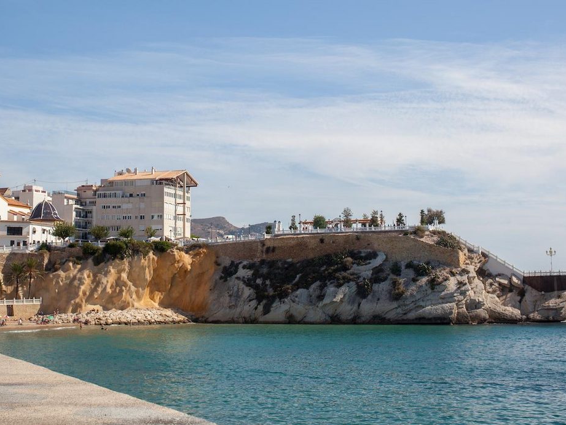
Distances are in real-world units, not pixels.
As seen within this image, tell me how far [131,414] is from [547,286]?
7992cm

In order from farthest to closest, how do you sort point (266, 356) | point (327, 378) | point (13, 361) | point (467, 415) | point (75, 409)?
point (266, 356) > point (327, 378) > point (467, 415) > point (13, 361) > point (75, 409)

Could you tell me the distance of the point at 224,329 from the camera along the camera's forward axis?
236ft

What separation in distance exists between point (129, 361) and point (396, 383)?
16.6 metres

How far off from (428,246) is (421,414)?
50666 millimetres

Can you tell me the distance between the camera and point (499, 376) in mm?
40624

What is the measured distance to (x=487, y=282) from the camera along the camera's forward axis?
80.2m

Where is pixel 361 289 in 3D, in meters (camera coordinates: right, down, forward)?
(8.02, 7.93, 79.19)

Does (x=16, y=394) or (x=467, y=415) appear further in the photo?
(x=467, y=415)

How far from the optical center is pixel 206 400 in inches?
1259

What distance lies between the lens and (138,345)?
2184 inches

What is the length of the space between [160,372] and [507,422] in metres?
19.3

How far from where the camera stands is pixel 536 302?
264 ft

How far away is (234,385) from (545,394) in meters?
14.2

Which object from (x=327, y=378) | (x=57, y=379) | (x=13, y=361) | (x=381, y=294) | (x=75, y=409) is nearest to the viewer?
(x=75, y=409)

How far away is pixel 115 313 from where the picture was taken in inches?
3089

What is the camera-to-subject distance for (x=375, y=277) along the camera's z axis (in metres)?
79.6

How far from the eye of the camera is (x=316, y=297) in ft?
262

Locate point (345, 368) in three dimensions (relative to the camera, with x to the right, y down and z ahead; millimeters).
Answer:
(3478, 8758, 43168)

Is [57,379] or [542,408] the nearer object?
[57,379]

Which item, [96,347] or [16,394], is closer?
[16,394]

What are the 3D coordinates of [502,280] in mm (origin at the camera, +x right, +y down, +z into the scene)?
(22733, 7025, 80440)

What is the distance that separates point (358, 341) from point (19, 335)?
27.7 meters
